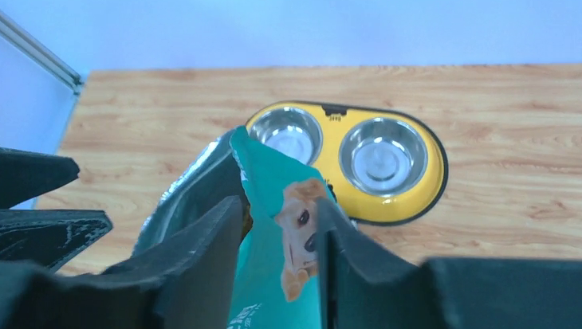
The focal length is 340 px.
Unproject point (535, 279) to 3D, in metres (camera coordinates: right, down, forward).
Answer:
(0.024, 0.011, 0.033)

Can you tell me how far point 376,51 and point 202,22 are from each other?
0.332m

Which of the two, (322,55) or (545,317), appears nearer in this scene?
(545,317)

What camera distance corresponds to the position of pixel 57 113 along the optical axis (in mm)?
828

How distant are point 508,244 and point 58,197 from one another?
2.734 feet

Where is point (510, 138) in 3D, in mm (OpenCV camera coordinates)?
(368, -44, 573)

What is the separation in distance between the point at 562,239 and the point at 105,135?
858mm

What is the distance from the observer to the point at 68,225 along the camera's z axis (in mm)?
160

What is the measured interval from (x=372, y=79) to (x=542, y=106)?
0.291 m

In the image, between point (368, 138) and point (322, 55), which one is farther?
point (322, 55)

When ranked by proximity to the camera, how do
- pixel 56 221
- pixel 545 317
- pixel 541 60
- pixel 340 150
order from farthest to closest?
pixel 541 60 → pixel 340 150 → pixel 56 221 → pixel 545 317

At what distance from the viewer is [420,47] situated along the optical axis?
0.621 metres

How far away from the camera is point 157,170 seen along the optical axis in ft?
2.228

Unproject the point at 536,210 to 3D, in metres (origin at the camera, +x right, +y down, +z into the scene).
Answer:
(0.377, 0.071, 0.523)

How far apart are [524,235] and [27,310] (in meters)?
0.616

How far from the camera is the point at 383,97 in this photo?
64.8 cm

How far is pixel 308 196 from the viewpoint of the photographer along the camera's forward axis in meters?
0.302

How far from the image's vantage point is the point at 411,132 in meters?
0.565

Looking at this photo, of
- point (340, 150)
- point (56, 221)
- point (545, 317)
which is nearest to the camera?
point (545, 317)

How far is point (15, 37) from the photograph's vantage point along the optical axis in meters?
0.708

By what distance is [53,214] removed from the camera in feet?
0.514

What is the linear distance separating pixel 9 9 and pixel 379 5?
0.712 metres

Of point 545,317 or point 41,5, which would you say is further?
point 41,5
